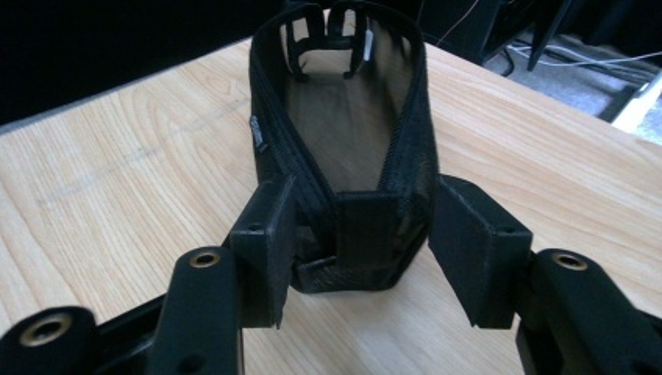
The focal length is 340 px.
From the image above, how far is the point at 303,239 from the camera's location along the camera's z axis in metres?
0.118

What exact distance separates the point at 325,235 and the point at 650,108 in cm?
168.9

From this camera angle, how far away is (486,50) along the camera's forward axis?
130.9 cm

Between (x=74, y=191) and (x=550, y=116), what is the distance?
13.42 inches

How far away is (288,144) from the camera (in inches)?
4.58

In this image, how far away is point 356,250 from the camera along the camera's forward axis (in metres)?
0.115

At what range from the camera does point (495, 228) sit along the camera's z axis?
7.1 centimetres

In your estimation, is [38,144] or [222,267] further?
[38,144]

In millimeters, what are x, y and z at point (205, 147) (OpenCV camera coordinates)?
(-85, -27, 230)

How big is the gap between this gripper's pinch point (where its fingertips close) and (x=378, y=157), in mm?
121

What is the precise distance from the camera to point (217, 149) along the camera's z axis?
0.751 feet

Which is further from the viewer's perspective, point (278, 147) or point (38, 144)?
point (38, 144)

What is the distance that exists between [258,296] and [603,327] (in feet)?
0.202

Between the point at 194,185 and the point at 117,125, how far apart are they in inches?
3.40

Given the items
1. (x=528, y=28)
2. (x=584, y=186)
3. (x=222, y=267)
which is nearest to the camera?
(x=222, y=267)

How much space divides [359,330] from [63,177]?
20.0 cm

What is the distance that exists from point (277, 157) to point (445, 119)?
183 mm

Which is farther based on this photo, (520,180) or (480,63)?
(480,63)

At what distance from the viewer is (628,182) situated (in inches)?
8.89

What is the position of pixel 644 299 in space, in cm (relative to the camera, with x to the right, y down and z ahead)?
(15.9, 5.7, 17.2)

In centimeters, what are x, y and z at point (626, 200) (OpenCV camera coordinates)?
(18.9, 0.9, 21.5)

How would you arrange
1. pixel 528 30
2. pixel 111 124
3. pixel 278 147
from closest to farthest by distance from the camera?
pixel 278 147, pixel 111 124, pixel 528 30

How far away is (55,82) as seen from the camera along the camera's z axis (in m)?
0.323

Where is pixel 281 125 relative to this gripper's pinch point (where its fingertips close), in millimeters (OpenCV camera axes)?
(-26, -28, 9)

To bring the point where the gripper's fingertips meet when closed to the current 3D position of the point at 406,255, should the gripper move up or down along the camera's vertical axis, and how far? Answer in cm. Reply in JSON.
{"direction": "down", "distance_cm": 2.3}

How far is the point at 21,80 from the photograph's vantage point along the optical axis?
0.312m

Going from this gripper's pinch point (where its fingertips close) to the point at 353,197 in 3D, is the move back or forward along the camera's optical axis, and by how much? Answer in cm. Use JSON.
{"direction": "back", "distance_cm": 1.9}
